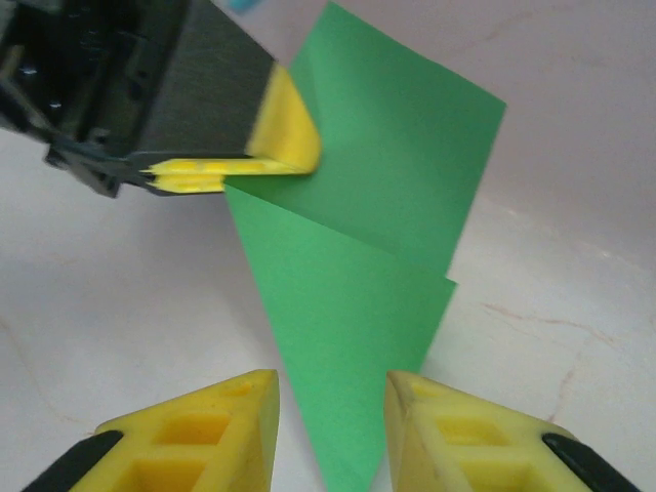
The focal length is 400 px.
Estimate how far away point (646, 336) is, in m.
0.138
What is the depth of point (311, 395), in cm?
15.3
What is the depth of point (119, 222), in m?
0.248
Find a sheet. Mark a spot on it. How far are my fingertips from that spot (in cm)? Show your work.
Where the fingertips would meet: pixel (331, 390), depth: about 9.4 cm
Sheet: pixel (379, 195), depth: about 18.4 cm
Ahead = object depth - fingertip depth = 18.4 - 9.4 = 9.0 cm
Right of the fingertips: about 2.3 cm
Down from the fingertips: about -5.7 cm
Distance = sqrt(ahead^2 + right^2 + down^2) = sqrt(9.0^2 + 2.3^2 + (-5.7)^2) = 10.9 cm
